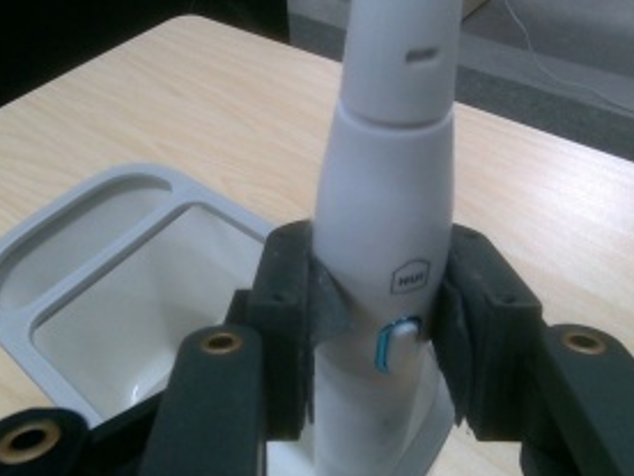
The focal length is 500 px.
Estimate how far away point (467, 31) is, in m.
1.823
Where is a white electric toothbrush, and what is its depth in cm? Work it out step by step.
Location: (389, 182)
Edge pixels: (313, 224), (448, 229)
Span in the image = √((448 - 313)² + (229 - 224)²) = 135 px
Physical span ≈ 2.4 cm
Distance = focal length · physical span / span in the image = 500 · 2.4 / 135 = 8.9 cm
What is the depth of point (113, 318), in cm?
19.0
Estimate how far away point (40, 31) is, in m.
0.930
